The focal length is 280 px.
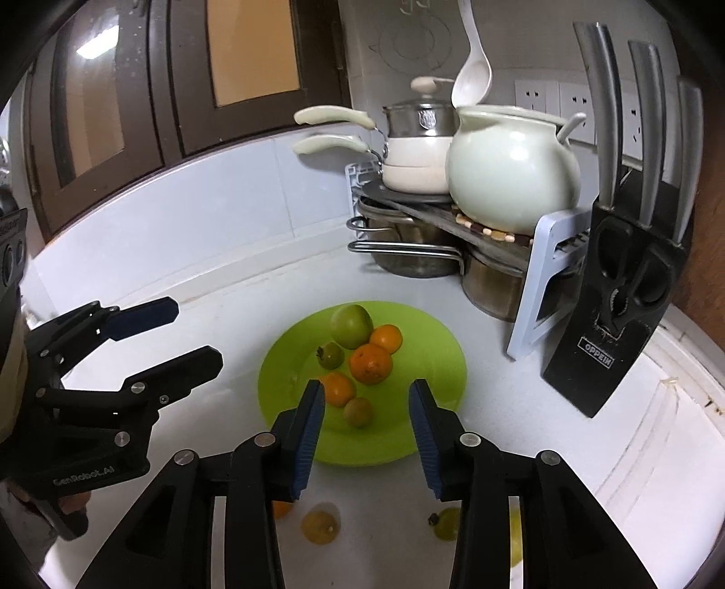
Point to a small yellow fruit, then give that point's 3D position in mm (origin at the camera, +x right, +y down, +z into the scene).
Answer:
(319, 527), at (-34, 158, 158)

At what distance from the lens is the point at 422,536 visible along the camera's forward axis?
0.162m

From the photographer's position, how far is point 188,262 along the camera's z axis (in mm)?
453

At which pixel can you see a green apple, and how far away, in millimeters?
(351, 325), 307 millimeters

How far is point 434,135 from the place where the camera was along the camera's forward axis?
331 millimetres

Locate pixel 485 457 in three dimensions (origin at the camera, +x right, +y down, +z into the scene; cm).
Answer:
(3.5, 4.3, 6.9)

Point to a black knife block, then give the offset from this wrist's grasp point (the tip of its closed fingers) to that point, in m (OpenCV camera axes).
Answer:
[577, 378], offset (0.212, 0.030, 0.088)

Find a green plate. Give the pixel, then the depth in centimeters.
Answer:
(434, 362), 29.0 centimeters

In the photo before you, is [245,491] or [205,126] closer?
[245,491]

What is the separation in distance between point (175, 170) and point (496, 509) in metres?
0.560

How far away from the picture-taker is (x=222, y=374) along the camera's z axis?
319 millimetres

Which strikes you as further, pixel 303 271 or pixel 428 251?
pixel 303 271

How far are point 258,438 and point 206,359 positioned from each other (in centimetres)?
6.2

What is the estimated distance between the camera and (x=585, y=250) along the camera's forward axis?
9.57 inches

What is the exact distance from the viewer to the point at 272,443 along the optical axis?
7.5cm

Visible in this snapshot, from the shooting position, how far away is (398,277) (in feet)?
1.505

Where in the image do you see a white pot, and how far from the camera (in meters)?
(512,172), 0.202 meters

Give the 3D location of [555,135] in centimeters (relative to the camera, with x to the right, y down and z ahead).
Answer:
(17.7, -16.5, 17.7)

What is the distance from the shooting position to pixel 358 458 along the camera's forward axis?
209mm

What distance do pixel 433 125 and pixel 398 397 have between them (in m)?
0.359

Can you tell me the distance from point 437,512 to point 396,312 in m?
0.242

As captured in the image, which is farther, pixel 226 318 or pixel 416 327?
pixel 226 318
